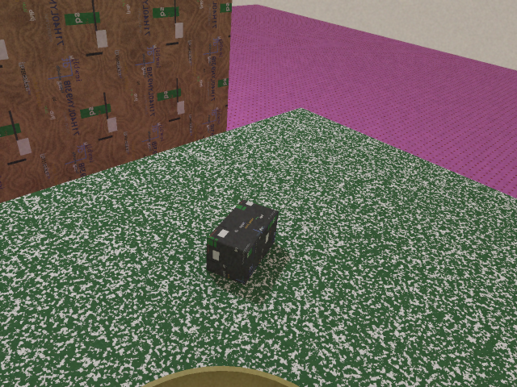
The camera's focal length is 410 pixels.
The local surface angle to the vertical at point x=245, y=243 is 90°.
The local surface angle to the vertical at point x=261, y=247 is 0°.
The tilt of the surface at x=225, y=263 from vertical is 0°.
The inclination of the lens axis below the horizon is 33°.
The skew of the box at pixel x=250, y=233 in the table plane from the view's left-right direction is 65°.
